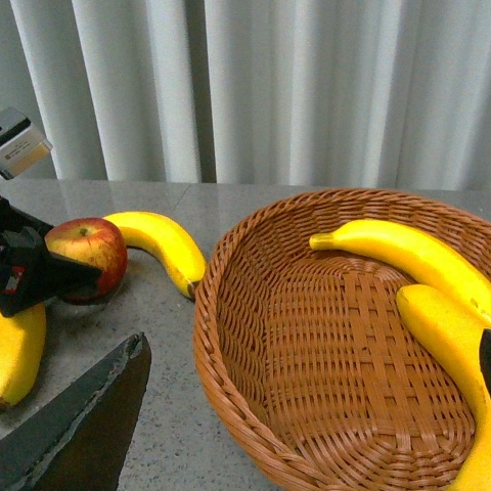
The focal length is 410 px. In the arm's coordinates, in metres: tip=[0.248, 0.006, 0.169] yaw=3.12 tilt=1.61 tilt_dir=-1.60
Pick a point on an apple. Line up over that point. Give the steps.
Apple: at (92, 240)
Where the gripper would land: below the picture
Gap right in the picture: about -0.162 m
Gap up in the picture: about 0.236 m
Picture right, in the arm's axes = (cos(yaw), sin(yaw)) = (cos(3.12), sin(3.12)) = (-1.000, 0.022)
Picture up, in the arm's axes = (-sin(yaw), cos(yaw)) = (-0.022, -1.000)
Move = gap right * picture right + gap up * picture up = -0.162 * (-1.000, 0.022) + 0.236 * (-0.022, -1.000) = (0.157, -0.240) m
Target = tip + move = (0.248, 0.006) + (0.157, -0.240) = (0.405, -0.234) m
Length of the move = sqrt(0.157^2 + (-0.240)^2) = 0.287 m
Lined up before moving (within 0.02 m)? 0.287 >= 0.02, so no
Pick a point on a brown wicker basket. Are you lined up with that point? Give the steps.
Brown wicker basket: at (317, 381)
Where the gripper would land: below the picture
Gap right in the picture: about 0.022 m
Gap up in the picture: about 0.129 m
Picture right, in the arm's axes = (cos(yaw), sin(yaw)) = (cos(3.12), sin(3.12)) = (-1.000, 0.022)
Picture up, in the arm's axes = (-sin(yaw), cos(yaw)) = (-0.022, -1.000)
Move = gap right * picture right + gap up * picture up = 0.022 * (-1.000, 0.022) + 0.129 * (-0.022, -1.000) = (-0.025, -0.129) m
Target = tip + move = (0.248, 0.006) + (-0.025, -0.129) = (0.223, -0.123) m
Length of the move = sqrt((-0.025)^2 + (-0.129)^2) = 0.131 m
Lined up (within 0.02 m)? 0.131 >= 0.02, so no
